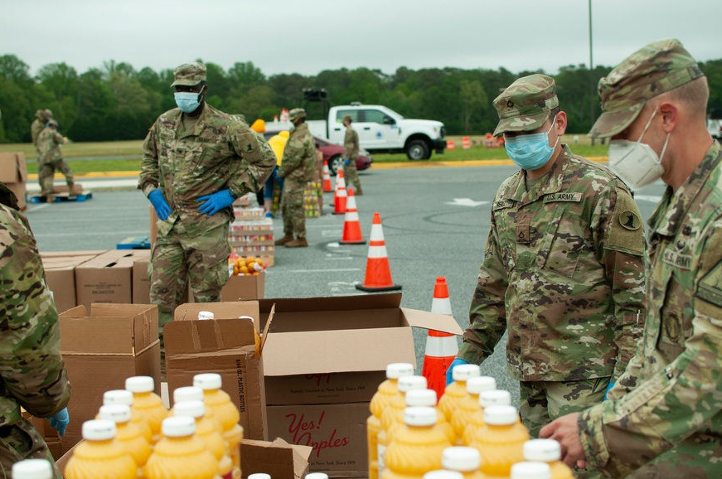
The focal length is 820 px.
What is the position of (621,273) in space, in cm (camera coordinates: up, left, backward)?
(-14, -107, -341)

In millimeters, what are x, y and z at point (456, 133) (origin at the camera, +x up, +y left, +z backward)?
(8866, -7926, -68726)

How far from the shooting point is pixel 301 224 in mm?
13653

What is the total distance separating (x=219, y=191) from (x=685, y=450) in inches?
176

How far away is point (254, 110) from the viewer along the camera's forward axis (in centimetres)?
6313

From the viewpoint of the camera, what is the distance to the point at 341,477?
390 cm

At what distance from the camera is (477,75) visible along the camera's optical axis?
72.8 meters

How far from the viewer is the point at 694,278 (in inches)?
89.4

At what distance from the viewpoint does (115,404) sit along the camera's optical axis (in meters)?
2.02

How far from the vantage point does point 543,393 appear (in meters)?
3.64

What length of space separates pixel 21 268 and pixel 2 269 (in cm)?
7

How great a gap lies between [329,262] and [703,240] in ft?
33.0

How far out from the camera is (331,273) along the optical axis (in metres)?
11.3

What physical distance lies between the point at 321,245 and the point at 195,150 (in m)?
7.76

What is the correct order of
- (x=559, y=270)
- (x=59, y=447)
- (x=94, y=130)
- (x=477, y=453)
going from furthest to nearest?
(x=94, y=130)
(x=59, y=447)
(x=559, y=270)
(x=477, y=453)

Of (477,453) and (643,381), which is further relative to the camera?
(643,381)

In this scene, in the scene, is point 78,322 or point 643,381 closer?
point 643,381

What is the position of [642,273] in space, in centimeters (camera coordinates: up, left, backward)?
(-14, -115, -340)

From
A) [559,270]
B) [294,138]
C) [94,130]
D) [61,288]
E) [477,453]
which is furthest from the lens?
[94,130]

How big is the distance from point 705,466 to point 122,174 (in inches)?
1297

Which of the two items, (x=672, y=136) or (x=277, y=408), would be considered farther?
(x=277, y=408)

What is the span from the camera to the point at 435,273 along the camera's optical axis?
10.8 metres

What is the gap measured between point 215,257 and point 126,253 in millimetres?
2387
